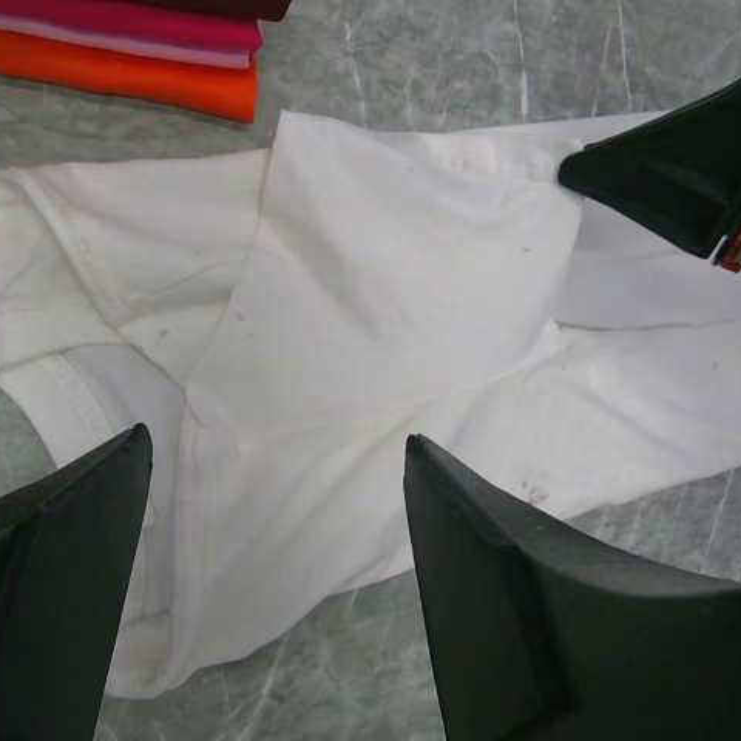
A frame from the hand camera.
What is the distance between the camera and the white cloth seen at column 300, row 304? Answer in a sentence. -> The distance between the camera and the white cloth seen at column 300, row 304 comes out to 12.4 inches.
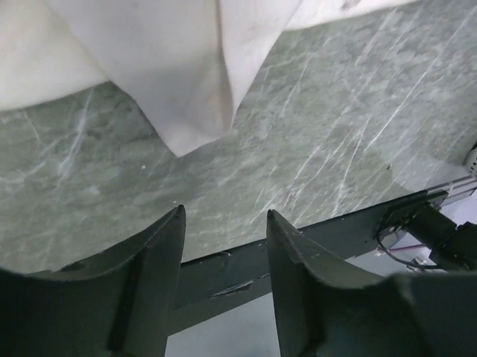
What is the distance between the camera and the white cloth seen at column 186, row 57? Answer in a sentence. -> The distance between the camera and the white cloth comes out to 6.4 inches.
